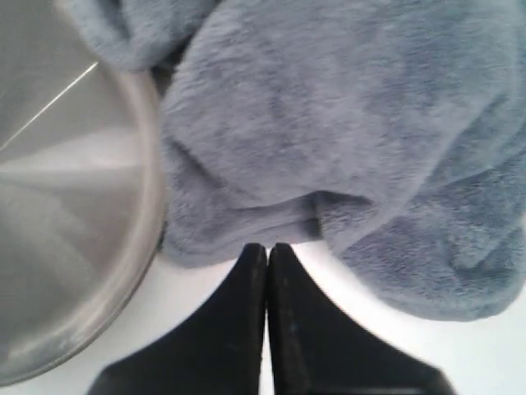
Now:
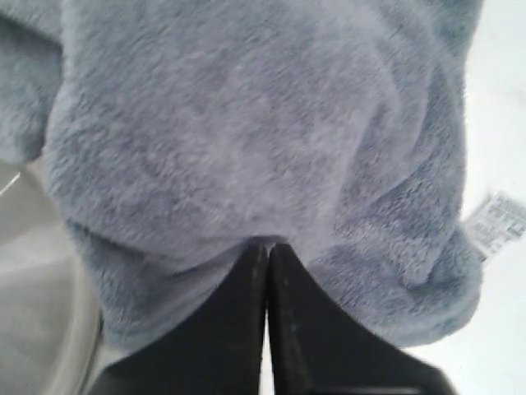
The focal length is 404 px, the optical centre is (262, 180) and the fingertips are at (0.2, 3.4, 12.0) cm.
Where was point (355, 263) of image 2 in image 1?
[414, 236]
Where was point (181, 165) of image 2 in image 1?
[307, 113]
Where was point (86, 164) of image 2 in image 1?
[221, 91]
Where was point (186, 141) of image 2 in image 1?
[319, 90]
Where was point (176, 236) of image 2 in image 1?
[269, 177]
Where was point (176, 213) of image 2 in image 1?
[280, 156]
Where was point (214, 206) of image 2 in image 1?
[321, 158]
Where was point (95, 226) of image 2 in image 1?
[198, 151]
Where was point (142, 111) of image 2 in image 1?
[292, 51]
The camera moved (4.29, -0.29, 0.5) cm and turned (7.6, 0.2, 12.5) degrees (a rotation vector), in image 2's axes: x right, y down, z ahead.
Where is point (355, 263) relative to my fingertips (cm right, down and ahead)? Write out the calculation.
Same point in image 1: (414, 236)
Lens distortion: small
Without the rotation = (414, 236) rotated by (-7.6, -0.2, -12.5) degrees = (430, 256)
Disparity in x = 430 − 355 = 75 px
Pixels from centre = 430 − 262 = 168 px
Depth = (focal length × move right − pixels from centre × move ahead) / disparity = (404 × 4.29 − 168 × 0.5) / 75 = (1733.16 − 84) / 75 = 1649.16 / 75 = 22.0 cm
Right of the camera = (x − centre x) × depth / focal length = (355 − 262) × 22.0 / 404 = 5.1 cm
Down from the camera = (y − centre y) × depth / focal length = (263 − 180) × 22.0 / 404 = 4.5 cm
Offset = (right, down, depth) − fingertips = (5.1, 4.5, 22.0) − (0.2, 3.4, 12.0) = (4.9, 1.1, 10.0) cm
Between the fingers? no
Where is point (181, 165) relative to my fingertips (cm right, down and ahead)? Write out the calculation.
Same point in image 1: (307, 113)
Lens distortion: small
Without the rotation = (307, 113) rotated by (-7.6, -0.2, -12.5) degrees = (295, 159)
Disparity in x = 295 − 181 = 114 px
Pixels from centre = 295 − 262 = 33 px
Depth = (focal length × move right − pixels from centre × move ahead) / disparity = (404 × 4.29 − 33 × 0.5) / 114 = (1733.16 − 16.5) / 114 = 1716.66 / 114 = 15.1 cm
Right of the camera = (x − centre x) × depth / focal length = (181 − 262) × 15.1 / 404 = -3.0 cm
Down from the camera = (y − centre y) × depth / focal length = (165 − 180) × 15.1 / 404 = -0.6 cm
Offset = (right, down, depth) − fingertips = (-3.0, -0.6, 15.1) − (0.2, 3.4, 12.0) = (-3.2, -4.0, 3.1) cm
Between the fingers? no
